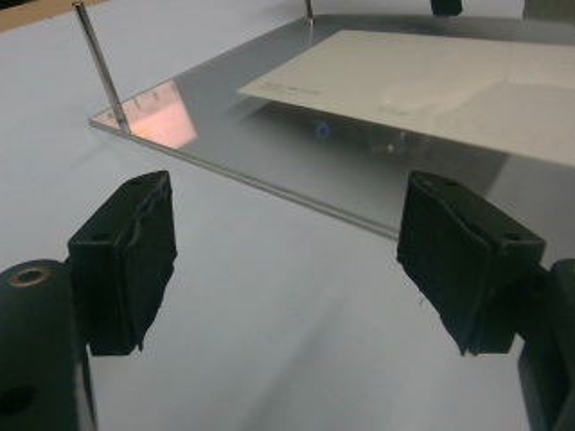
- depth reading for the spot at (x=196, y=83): 282mm
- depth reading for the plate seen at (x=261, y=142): 241mm
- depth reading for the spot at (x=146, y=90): 269mm
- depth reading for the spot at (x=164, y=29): 340mm
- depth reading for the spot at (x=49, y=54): 292mm
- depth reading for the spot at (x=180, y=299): 164mm
